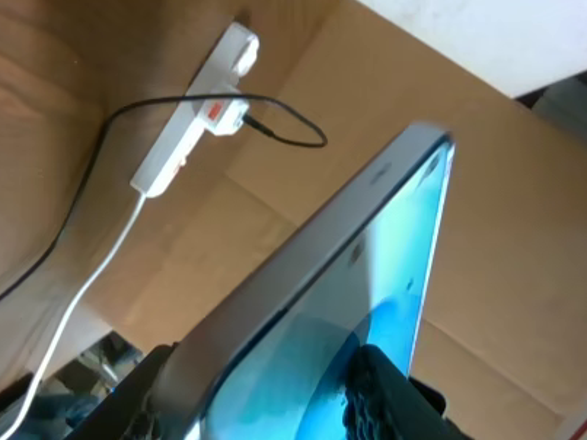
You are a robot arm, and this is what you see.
<question>Checking: how far is the point at x=95, y=152 from my camera right now in cm?</question>
<answer>37.6 cm.</answer>
<question>How far does the point at x=162, y=137 sit from the point at x=431, y=280 in cm?</question>
<answer>60.0 cm.</answer>
<question>distance from camera to the point at x=190, y=118 in cm?</question>
<answer>47.9 cm.</answer>
<question>The point at x=191, y=228 vs the point at x=162, y=137: is the first one nearer the camera?</question>
<answer>No.</answer>
